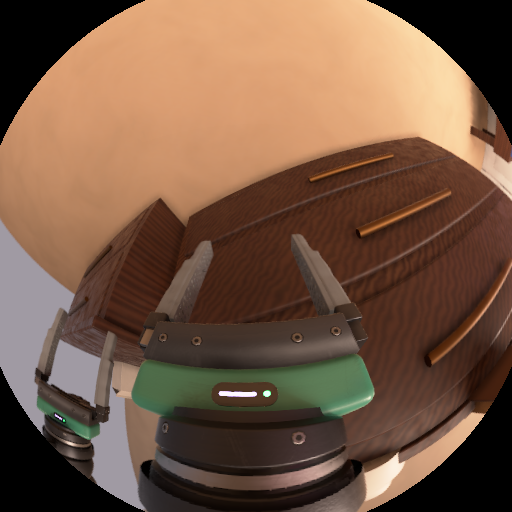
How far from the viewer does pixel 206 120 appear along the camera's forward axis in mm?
432

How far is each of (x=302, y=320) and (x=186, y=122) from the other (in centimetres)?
66.3

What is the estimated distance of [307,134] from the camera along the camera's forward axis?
20.04 inches

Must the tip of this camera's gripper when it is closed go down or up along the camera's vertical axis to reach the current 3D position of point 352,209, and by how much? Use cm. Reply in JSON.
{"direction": "up", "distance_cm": 9.7}

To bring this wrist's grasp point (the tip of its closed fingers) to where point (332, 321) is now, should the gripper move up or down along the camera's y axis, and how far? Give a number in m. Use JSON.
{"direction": "down", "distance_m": 0.037}

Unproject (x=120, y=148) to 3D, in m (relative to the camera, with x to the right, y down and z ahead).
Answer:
(-0.532, -0.422, 0.408)

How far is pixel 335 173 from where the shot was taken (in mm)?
436

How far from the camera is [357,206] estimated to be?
33.6 centimetres

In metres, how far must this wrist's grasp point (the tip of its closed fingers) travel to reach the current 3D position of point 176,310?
0.103

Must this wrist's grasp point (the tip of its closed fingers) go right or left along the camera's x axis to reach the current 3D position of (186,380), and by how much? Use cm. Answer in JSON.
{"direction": "left", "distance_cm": 1.7}

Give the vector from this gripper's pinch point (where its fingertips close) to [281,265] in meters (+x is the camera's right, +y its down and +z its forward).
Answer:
(0.055, 0.030, 0.161)

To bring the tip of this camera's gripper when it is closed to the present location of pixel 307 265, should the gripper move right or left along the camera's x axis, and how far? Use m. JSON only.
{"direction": "right", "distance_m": 0.041}

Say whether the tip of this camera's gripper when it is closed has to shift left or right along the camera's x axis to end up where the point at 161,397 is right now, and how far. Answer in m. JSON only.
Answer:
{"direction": "left", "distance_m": 0.024}

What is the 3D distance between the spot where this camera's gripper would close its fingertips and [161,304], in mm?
105

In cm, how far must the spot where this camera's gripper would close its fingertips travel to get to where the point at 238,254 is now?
23.4

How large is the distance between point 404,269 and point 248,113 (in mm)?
635

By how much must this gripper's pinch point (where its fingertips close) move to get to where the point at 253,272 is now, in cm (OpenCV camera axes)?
(0.0, 4.5, 17.9)

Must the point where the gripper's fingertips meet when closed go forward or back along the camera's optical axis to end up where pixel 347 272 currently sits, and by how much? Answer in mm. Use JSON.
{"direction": "forward", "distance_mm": 93}

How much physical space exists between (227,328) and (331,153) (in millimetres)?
764

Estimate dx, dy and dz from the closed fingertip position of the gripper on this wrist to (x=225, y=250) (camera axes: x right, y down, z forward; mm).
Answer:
(-74, -3, 260)
